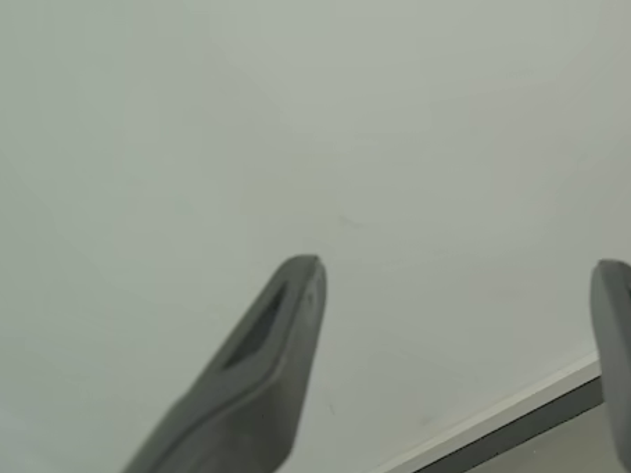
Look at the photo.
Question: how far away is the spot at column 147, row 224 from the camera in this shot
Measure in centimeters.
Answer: 77.1 centimeters

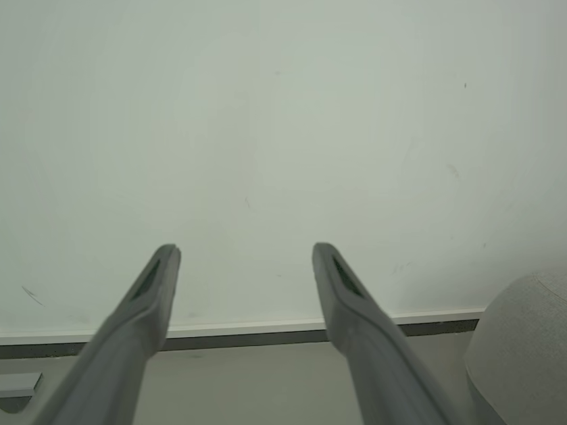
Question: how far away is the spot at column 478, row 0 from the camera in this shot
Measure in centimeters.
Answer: 60.8 centimeters

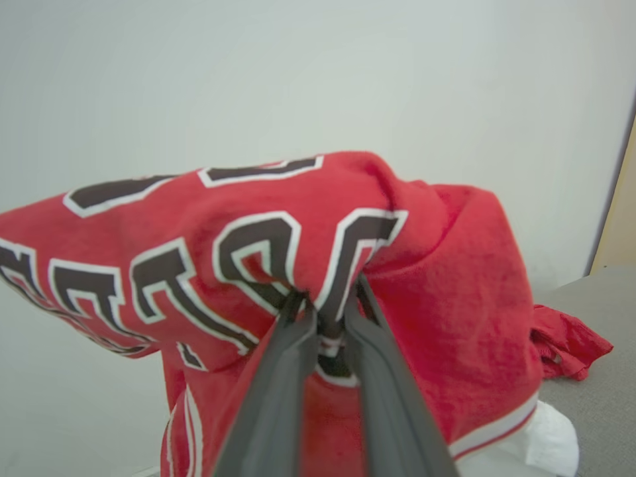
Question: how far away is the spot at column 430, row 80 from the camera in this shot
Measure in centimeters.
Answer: 70.4 centimeters

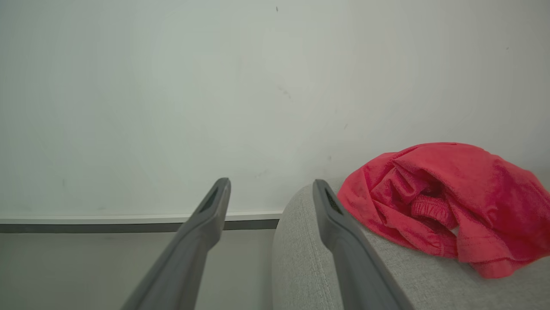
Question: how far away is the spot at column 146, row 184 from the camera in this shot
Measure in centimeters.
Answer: 58.3 centimeters

